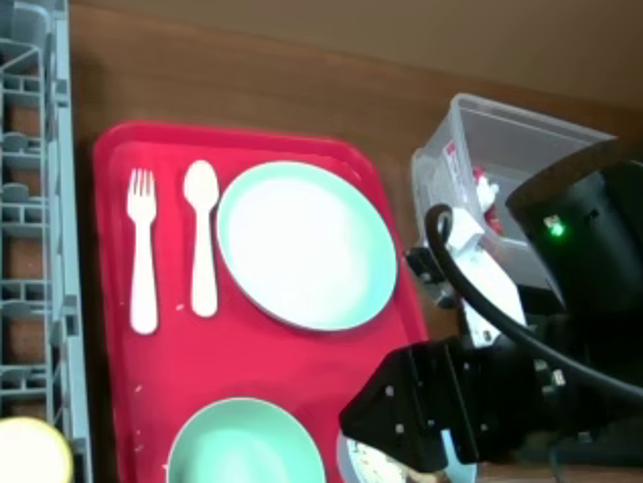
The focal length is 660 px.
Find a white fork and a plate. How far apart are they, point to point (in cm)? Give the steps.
White fork: at (145, 315), depth ≈ 54.1 cm
Plate: at (307, 244), depth ≈ 64.0 cm
Gap across the image ≈ 15.1 cm
Depth gap = 64.0 − 54.1 = 9.9 cm
Straight-line distance = √(gap across the image² + depth gap²) = √(15.1² + 9.9²) = 18.1 cm
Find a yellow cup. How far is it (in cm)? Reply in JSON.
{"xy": [5, 465], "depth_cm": 35.8}
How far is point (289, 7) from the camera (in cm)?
73.2
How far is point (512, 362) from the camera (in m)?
0.337
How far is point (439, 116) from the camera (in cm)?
81.5
